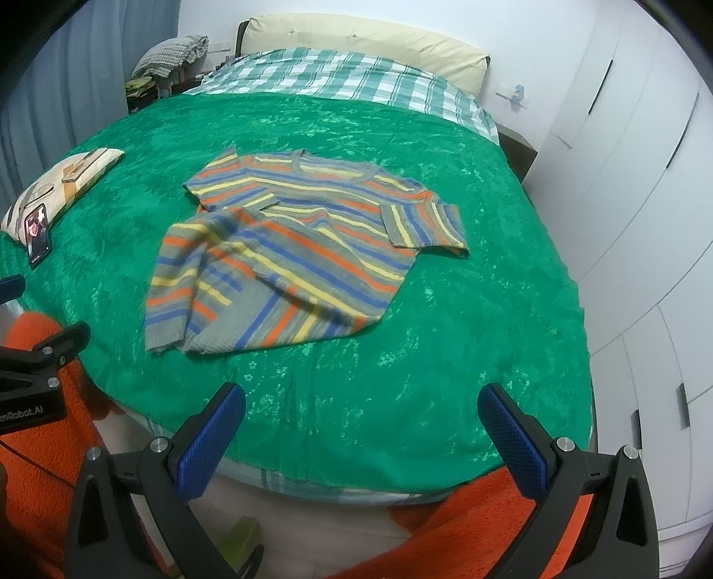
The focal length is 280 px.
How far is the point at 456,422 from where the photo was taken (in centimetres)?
27.6

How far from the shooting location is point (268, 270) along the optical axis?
1.071 feet

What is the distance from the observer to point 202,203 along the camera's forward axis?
0.385m

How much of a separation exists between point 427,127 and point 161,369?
3.435 ft

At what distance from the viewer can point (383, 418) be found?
270 millimetres

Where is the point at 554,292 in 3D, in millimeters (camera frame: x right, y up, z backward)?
(366, 19, -418)

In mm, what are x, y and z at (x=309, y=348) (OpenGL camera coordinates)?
(-55, -50, -294)

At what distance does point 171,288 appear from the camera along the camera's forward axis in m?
0.279

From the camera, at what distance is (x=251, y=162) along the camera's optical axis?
0.484m

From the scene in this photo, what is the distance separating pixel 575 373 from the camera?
336 mm

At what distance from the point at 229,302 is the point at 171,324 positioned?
3.07 inches

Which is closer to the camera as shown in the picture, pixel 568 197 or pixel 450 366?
pixel 450 366

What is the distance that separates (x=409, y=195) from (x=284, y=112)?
60.6 cm

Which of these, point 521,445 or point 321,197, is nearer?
point 521,445

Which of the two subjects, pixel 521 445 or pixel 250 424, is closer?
pixel 521 445

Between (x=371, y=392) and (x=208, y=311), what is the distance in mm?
208

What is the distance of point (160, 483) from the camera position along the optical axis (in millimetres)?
46

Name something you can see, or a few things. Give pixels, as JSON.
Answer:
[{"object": "cream headboard", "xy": [366, 38]}]
